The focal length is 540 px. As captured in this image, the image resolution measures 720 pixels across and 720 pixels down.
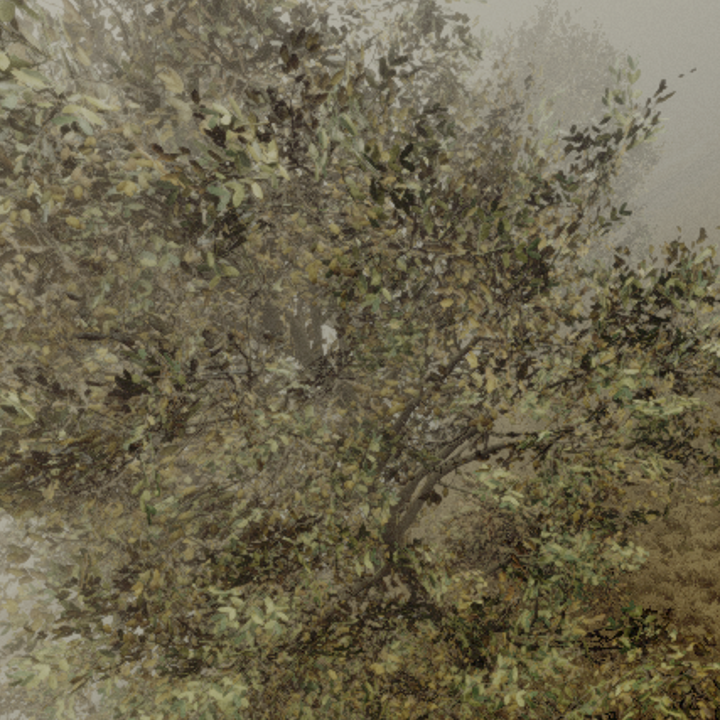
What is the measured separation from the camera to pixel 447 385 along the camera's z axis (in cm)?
757

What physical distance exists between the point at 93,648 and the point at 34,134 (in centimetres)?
519

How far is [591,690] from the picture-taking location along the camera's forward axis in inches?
279

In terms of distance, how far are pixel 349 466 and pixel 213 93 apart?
4.31m

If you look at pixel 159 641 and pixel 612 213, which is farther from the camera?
pixel 612 213

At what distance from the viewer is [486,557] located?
13726mm

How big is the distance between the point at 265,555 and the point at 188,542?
3282 millimetres

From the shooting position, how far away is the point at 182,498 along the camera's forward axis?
6.95 m

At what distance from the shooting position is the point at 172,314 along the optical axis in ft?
18.1

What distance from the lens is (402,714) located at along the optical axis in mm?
6599

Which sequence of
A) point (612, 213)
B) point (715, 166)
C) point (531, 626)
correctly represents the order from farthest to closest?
point (715, 166), point (531, 626), point (612, 213)

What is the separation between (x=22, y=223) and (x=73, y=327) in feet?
3.22

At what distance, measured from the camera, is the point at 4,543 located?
359 inches

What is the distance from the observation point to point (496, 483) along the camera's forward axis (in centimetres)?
652

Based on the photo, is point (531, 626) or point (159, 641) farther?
point (531, 626)

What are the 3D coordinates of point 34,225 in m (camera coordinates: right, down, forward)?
(-2.82, -1.14, 5.01)

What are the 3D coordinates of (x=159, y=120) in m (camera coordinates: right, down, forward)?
(-1.90, -2.25, 5.49)

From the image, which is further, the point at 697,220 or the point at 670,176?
the point at 670,176

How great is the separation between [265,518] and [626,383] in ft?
16.9

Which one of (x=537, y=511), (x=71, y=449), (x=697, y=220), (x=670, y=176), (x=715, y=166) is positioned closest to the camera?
(x=71, y=449)
